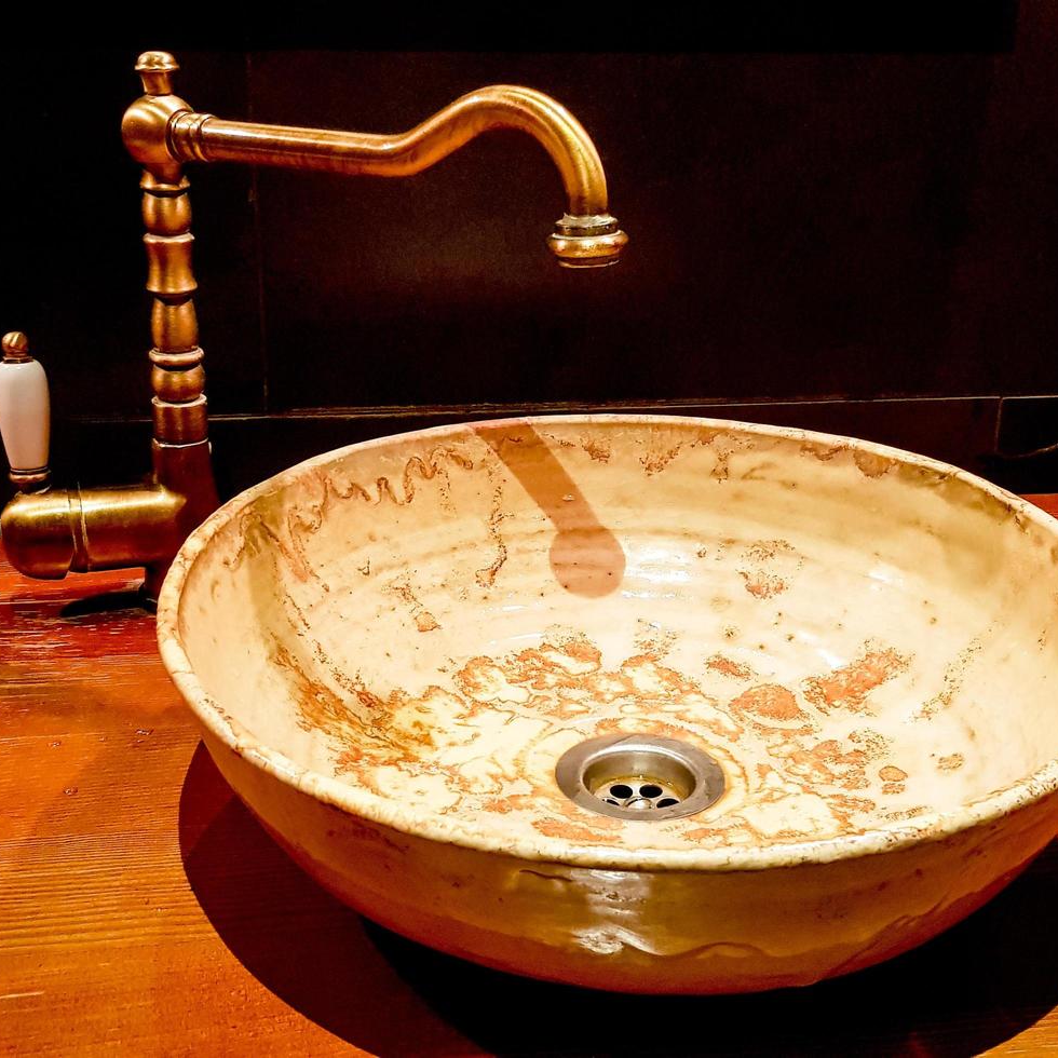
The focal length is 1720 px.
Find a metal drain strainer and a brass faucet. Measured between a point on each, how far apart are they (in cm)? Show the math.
Metal drain strainer: at (639, 776), depth ≈ 72.2 cm
Brass faucet: at (175, 344), depth ≈ 81.7 cm
Difference across the image ≈ 28.8 cm
Depth difference = 81.7 - 72.2 = 9.5 cm
Straight-line distance = √(difference across the image² + depth difference²) = √(28.8² + 9.5²) = 30.3 cm
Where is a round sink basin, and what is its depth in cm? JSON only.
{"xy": [654, 694], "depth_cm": 77.0}
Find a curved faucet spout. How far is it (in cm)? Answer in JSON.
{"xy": [401, 151], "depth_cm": 71.5}
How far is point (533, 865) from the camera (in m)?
0.524
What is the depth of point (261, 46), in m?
0.898
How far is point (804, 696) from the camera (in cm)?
76.5
